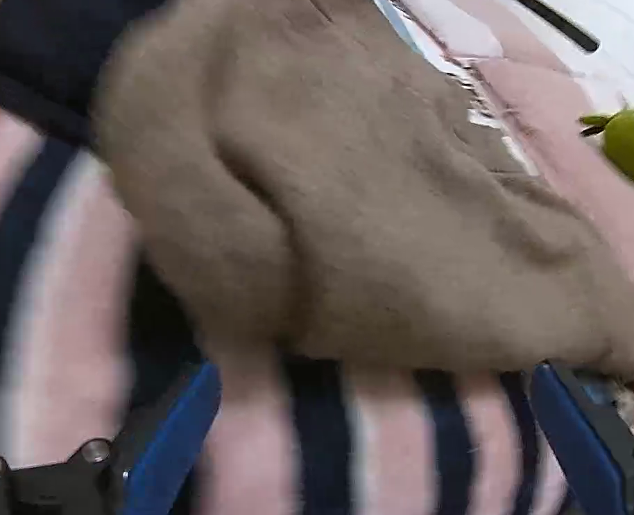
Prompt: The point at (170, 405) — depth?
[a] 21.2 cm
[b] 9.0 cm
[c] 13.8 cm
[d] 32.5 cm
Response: [b] 9.0 cm

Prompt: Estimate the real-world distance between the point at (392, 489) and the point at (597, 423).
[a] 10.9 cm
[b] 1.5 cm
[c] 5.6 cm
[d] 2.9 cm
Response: [a] 10.9 cm

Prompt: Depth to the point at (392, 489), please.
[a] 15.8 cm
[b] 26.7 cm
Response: [a] 15.8 cm

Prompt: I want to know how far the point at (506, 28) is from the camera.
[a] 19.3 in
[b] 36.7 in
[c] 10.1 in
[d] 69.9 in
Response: [b] 36.7 in

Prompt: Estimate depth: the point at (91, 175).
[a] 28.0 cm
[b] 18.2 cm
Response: [b] 18.2 cm

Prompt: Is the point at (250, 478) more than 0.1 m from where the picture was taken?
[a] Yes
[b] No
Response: [a] Yes

